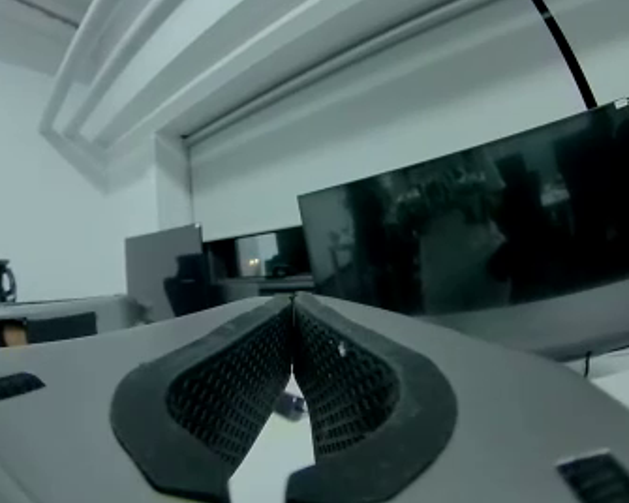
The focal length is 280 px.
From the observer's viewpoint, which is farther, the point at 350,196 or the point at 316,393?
the point at 350,196

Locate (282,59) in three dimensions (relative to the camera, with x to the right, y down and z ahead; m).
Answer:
(-0.113, -0.705, 0.879)

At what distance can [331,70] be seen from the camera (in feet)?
3.05

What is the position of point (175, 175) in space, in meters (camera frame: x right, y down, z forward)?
(-0.767, -0.386, 1.410)

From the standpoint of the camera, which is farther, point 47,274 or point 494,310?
point 47,274

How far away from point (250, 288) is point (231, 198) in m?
0.60

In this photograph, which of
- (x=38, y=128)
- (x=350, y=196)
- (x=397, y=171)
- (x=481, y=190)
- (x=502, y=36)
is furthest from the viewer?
(x=38, y=128)

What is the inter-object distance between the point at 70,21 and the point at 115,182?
1.59m

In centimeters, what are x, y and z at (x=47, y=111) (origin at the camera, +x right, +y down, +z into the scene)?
(-162.7, -72.1, 114.5)

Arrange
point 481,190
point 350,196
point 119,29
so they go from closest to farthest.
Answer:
1. point 481,190
2. point 350,196
3. point 119,29

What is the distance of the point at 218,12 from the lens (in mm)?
800

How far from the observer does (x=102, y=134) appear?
157.4 cm

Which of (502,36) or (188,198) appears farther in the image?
(188,198)

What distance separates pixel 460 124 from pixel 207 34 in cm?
104.7

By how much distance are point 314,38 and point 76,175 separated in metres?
1.90

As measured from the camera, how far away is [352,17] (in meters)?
0.70

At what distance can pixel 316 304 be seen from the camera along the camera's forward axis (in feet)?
0.35

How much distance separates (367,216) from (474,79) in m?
0.62

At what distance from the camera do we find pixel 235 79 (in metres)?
0.97

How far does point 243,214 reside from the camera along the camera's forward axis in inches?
50.26

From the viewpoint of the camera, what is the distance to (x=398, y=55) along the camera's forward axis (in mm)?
799

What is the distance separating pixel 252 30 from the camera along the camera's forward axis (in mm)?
882

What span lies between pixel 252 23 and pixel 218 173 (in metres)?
0.75
